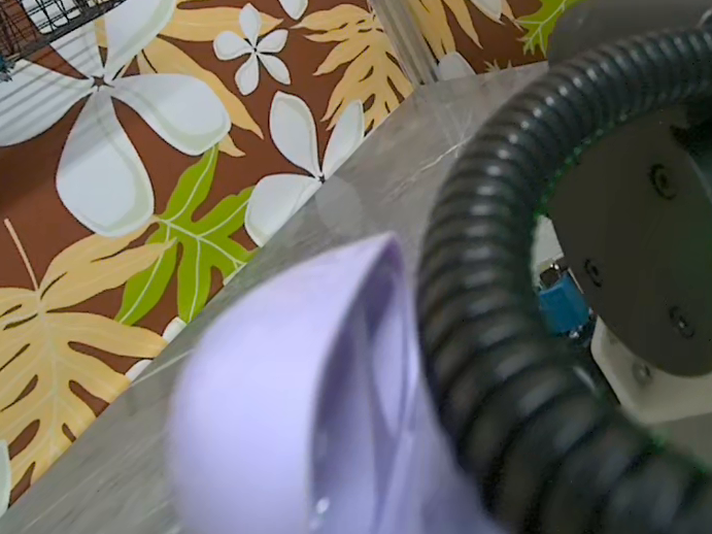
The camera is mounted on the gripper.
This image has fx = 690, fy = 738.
camera range to pixel (189, 205) (cm):
78.3
pixel (436, 52)-pixel (193, 61) closer to camera:
pixel (193, 61)
less depth (pixel (150, 33) vs pixel (394, 515)):
pixel (394, 515)
pixel (56, 28) camera range (cm):
64.0
real distance pixel (394, 515) to pixel (260, 6) (cm):
82.7
